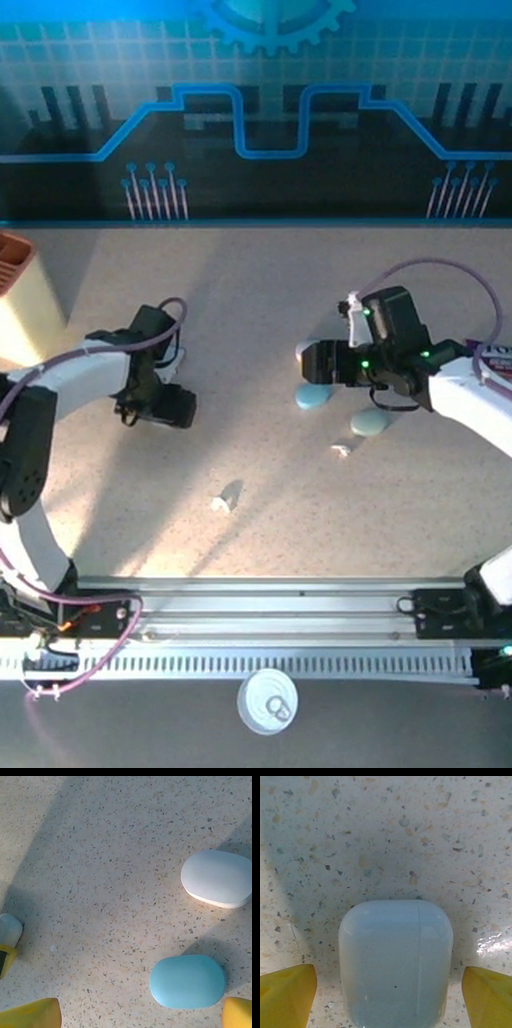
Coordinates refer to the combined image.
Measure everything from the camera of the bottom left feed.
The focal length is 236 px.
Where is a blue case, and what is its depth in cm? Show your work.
Position in the image: (187, 982)
Edges: (149, 982), (225, 982)
Size in the image = 225 - 149 = 76 px
Physical size ≈ 5.9 cm
Distance = focal length · physical size / size in the image = 236 · 5.9 / 76 = 18.3 cm
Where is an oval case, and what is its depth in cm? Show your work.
Position in the image: (219, 878)
Edges: (212, 904), (226, 851)
Size in the image = √((226 - 212)² + (904 - 851)²) = 55 px
Physical size ≈ 4.3 cm
Distance = focal length · physical size / size in the image = 236 · 4.3 / 55 = 18.5 cm
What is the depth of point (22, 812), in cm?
35.6
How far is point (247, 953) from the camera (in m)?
0.186
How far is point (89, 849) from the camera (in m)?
0.281
